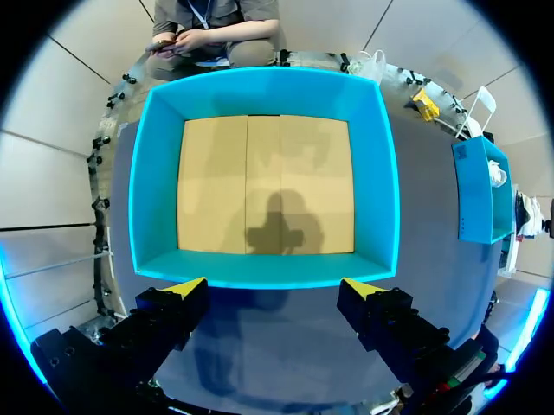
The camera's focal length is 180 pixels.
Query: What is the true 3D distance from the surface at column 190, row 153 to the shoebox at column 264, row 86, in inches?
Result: Best guess: 8 inches.
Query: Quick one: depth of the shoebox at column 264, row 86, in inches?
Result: The depth is 10 inches.
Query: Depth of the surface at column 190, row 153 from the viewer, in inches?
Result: Maybe 13 inches.
